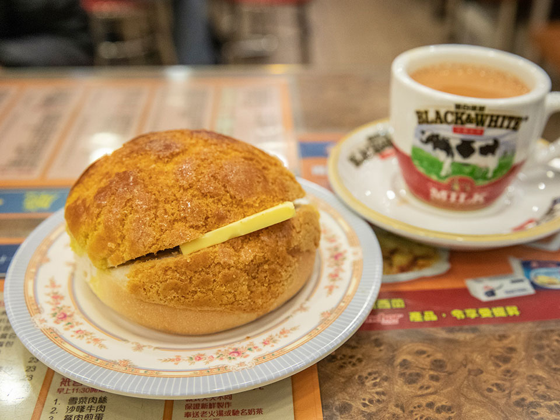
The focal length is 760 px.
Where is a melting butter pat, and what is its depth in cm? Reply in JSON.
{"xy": [241, 227], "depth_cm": 33.5}
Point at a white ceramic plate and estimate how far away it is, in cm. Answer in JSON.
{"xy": [197, 357], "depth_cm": 32.3}
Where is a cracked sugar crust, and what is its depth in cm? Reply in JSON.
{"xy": [170, 193], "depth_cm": 34.0}
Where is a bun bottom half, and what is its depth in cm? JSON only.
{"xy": [175, 315], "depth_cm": 33.1}
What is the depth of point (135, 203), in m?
0.335
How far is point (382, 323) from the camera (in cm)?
36.5
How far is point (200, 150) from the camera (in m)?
0.362
